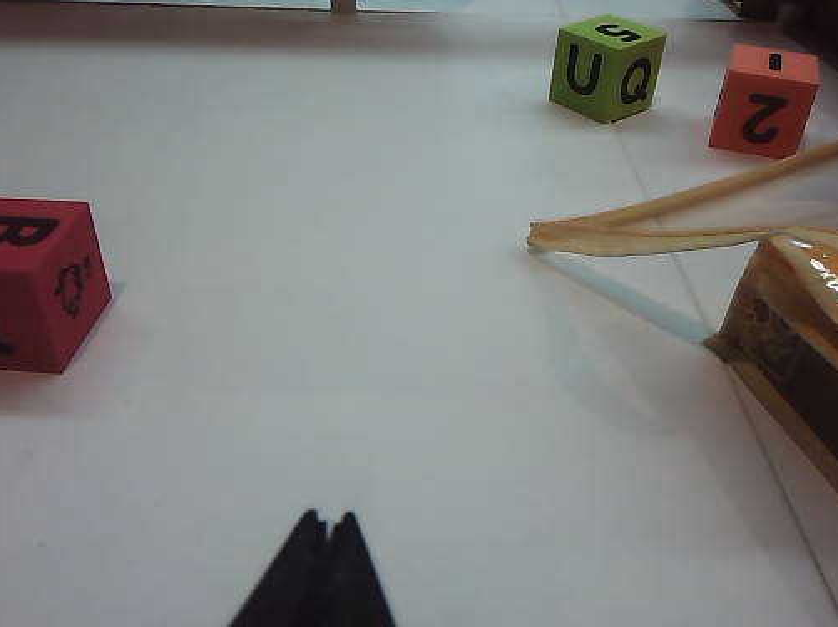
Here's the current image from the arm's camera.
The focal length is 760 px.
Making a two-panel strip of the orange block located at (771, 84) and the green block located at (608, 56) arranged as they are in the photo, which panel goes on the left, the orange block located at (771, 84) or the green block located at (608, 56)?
the green block
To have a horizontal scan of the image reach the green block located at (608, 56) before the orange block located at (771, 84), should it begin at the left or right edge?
left
